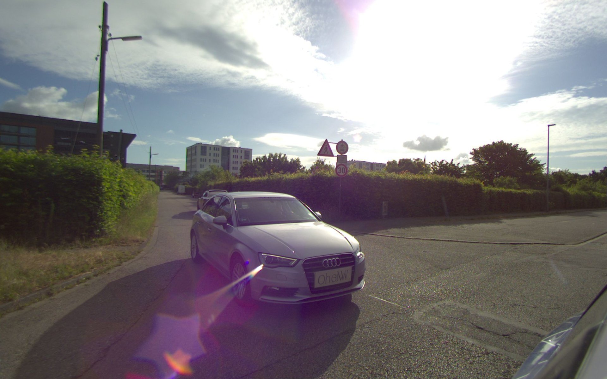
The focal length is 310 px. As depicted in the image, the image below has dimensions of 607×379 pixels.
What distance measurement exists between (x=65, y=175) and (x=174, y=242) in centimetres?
294

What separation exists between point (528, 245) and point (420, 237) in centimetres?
286

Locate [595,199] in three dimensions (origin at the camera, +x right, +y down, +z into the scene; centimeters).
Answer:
(4412, 197, 4680)

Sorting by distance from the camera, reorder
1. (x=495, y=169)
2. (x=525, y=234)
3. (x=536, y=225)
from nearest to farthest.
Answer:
(x=525, y=234)
(x=536, y=225)
(x=495, y=169)

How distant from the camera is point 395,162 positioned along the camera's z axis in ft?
197

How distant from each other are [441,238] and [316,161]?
166ft

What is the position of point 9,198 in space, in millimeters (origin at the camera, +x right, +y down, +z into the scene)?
(-6301, 265, 6828)

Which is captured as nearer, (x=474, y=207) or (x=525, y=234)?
(x=525, y=234)

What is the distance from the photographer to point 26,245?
6670 millimetres

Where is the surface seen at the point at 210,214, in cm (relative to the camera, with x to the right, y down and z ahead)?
(-163, 51, 574)

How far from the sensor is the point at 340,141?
1385cm

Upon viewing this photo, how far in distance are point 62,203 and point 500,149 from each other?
175 feet

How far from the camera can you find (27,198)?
23.2 feet

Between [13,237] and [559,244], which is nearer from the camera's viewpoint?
[13,237]

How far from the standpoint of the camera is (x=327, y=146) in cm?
1367

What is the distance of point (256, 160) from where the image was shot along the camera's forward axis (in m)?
34.7

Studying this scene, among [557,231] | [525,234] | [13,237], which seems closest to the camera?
[13,237]

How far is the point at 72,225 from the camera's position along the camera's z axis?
24.4 ft

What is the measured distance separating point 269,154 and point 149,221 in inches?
765

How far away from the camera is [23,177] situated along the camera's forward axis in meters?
7.04

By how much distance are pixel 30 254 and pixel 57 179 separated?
6.52ft

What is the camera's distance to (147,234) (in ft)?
30.8

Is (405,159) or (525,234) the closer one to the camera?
(525,234)
